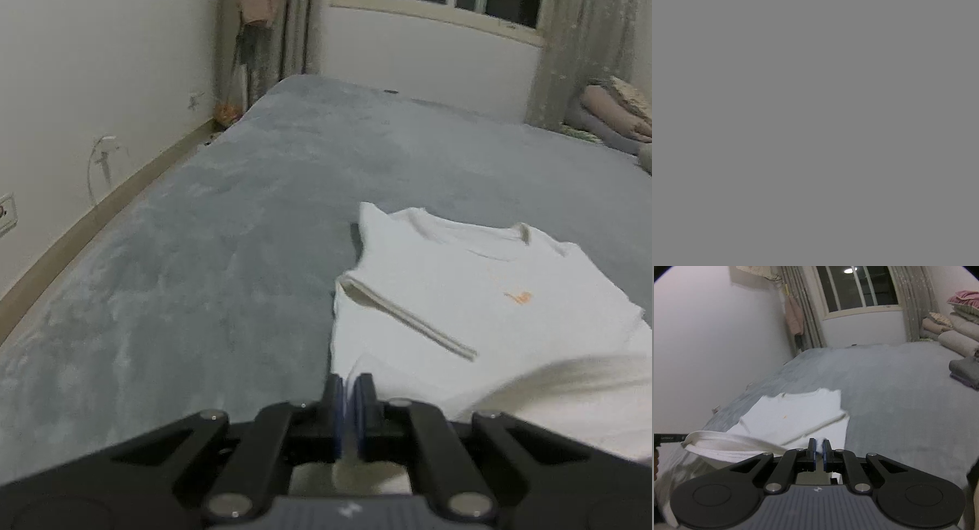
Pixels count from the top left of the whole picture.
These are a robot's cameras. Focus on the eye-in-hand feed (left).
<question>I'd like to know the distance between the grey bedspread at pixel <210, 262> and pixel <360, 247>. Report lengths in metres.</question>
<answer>0.149</answer>
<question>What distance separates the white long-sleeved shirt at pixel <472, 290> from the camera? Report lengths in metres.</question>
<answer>0.366</answer>
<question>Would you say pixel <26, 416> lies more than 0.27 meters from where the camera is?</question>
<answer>No.</answer>
